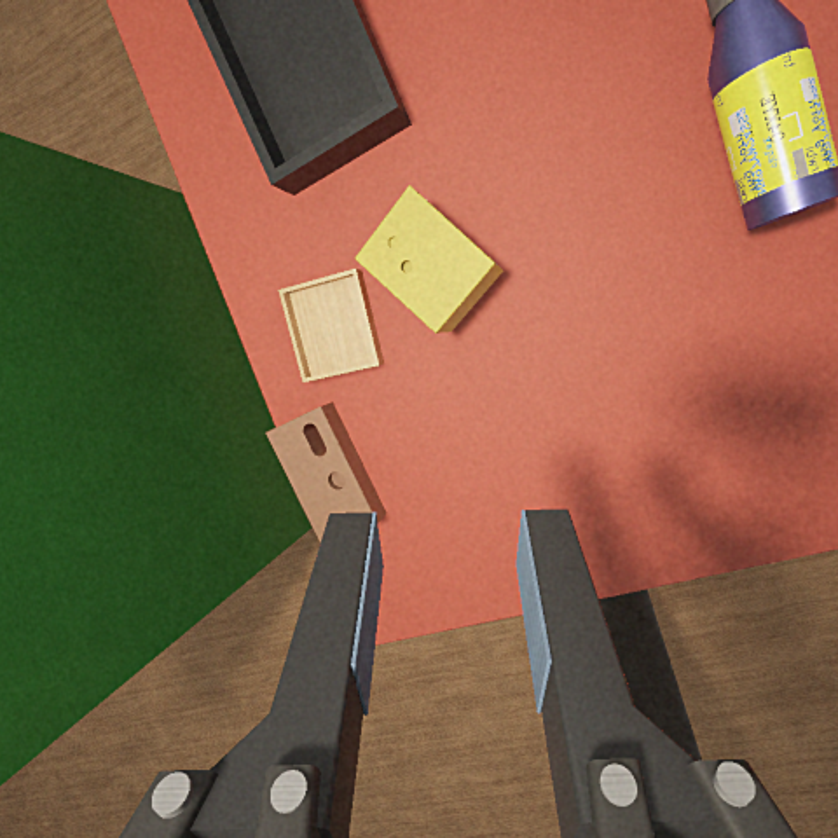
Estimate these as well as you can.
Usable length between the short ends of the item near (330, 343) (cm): 7 cm
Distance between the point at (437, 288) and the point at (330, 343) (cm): 11 cm
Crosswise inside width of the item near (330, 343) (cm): 6 cm
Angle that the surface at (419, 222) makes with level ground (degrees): 0 deg
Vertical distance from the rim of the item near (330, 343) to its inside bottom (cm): 1 cm
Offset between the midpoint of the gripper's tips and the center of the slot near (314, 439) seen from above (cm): 16 cm
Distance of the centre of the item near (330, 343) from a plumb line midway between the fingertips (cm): 15 cm
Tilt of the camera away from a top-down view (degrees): 19 deg
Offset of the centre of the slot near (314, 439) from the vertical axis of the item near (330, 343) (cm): 9 cm
